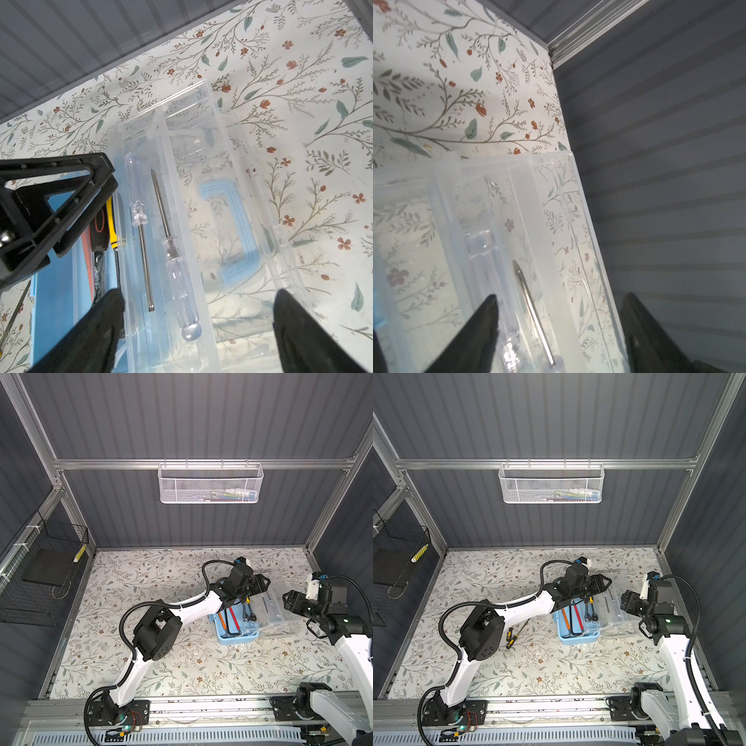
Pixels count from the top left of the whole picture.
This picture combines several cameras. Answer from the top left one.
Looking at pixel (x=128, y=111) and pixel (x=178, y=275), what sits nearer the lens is pixel (x=178, y=275).
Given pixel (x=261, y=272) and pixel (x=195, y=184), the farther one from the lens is pixel (x=195, y=184).
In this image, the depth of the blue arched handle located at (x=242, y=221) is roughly 11.1 inches.
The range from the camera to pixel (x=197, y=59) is 15.5 inches.
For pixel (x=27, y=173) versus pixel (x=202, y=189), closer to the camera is pixel (x=27, y=173).
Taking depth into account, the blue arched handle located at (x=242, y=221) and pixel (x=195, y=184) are 3.5 inches apart.
